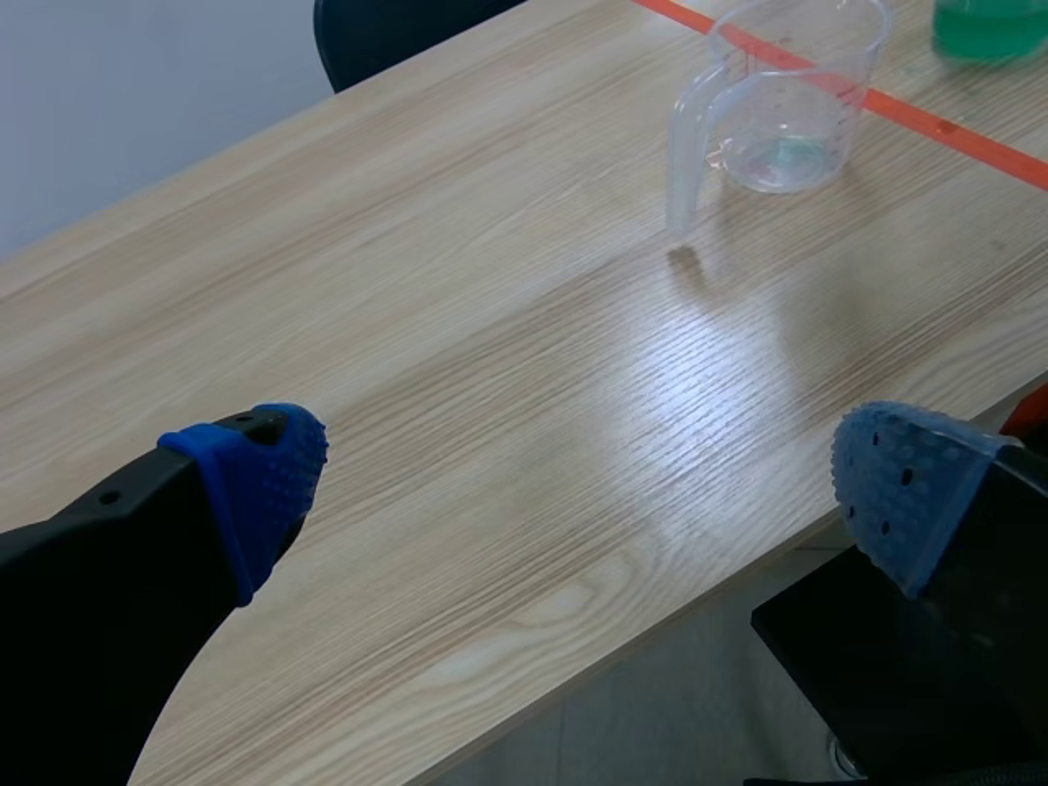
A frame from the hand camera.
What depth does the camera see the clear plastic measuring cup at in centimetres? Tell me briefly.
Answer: The clear plastic measuring cup sits about 33.4 cm away.
